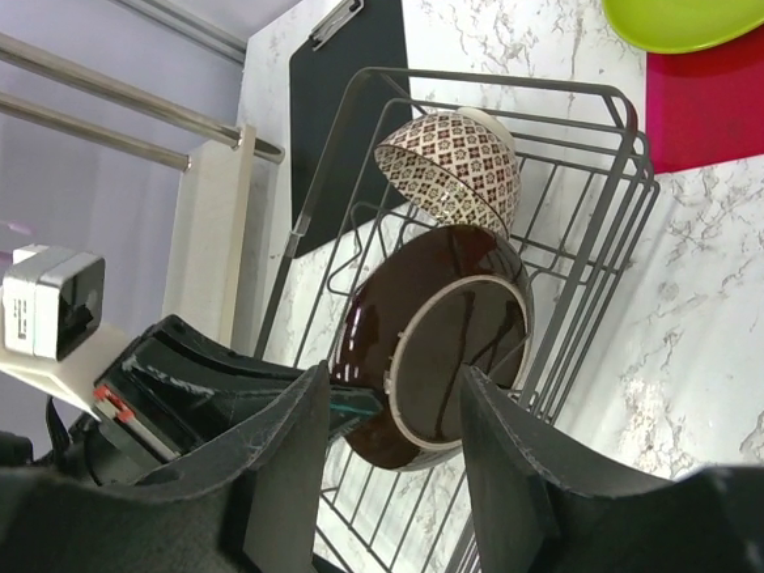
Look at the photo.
On the screen, to get to the bowl at (448, 304), which vertical direction does the lime-green plate at (666, 22) need to take?
A. up
B. down
Answer: B. down
right or left: where does the lime-green plate at (666, 22) have to go to get to the bowl at (448, 304)?
A. right
B. left
Answer: B. left
Assess: does a 42 mm forward motion of the gripper take the fingertips past the bowl at (448, 304)?
A. Yes
B. No
Answer: B. No
